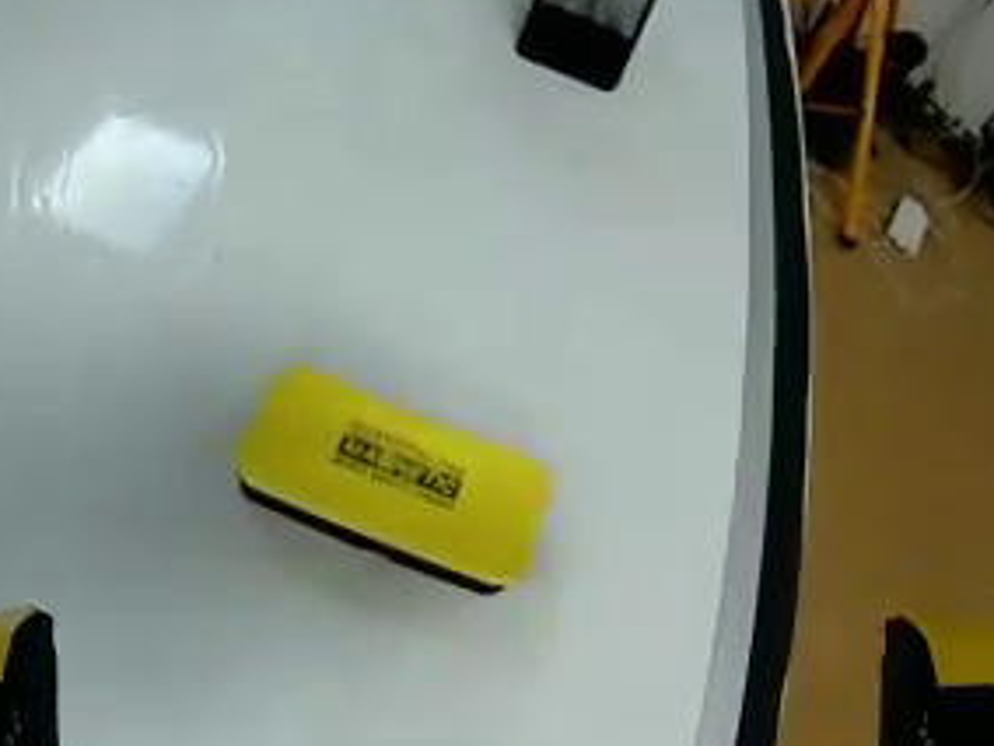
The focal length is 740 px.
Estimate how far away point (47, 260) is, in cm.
30.0
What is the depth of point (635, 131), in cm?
44.4
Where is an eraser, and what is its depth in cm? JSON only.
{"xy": [393, 474], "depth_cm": 25.7}
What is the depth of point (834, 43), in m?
1.662
